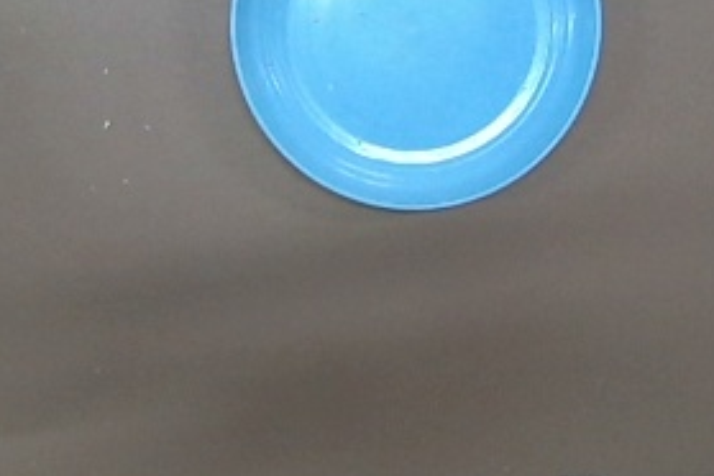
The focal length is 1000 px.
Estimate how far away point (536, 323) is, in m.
0.571
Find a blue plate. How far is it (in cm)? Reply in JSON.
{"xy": [415, 1], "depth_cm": 54.6}
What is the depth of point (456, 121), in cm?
55.2
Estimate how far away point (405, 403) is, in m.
0.576
